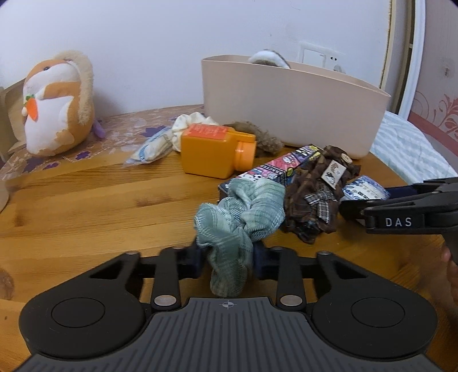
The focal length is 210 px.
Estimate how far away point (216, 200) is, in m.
0.214
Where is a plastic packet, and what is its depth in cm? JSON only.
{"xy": [151, 149], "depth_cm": 25.1}
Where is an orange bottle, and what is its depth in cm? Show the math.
Pixel: (217, 151)
Edge pixels: (180, 144), (254, 158)
Size in the image = √((254 - 180)² + (158 - 144)²) = 75 px
Real size ≈ 8.0 cm
Depth = focal length · real size / size in the image = 210 · 8.0 / 75 = 22.4 cm
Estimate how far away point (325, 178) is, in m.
0.186
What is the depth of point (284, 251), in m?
0.099
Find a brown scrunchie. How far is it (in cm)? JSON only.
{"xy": [318, 191], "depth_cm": 17.4}
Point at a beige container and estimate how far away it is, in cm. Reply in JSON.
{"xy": [289, 105], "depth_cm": 26.1}
